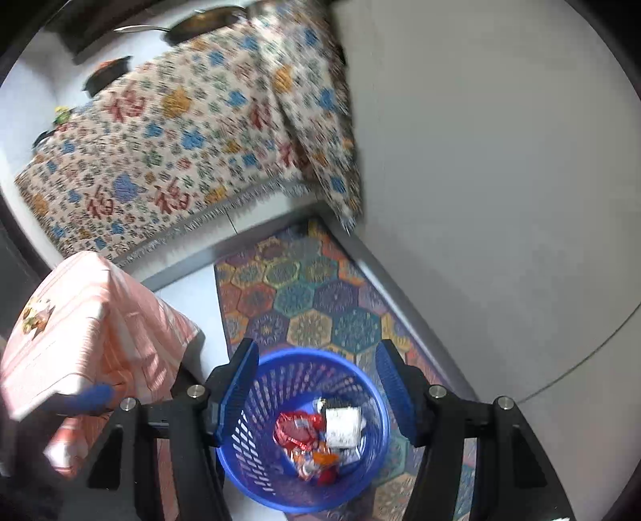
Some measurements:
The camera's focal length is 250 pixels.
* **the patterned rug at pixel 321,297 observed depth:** 74 cm
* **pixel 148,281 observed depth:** 83 cm
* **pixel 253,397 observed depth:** 36 cm
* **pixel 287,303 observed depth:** 74 cm
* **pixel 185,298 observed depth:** 84 cm
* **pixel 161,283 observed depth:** 87 cm
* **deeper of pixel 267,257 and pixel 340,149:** pixel 267,257
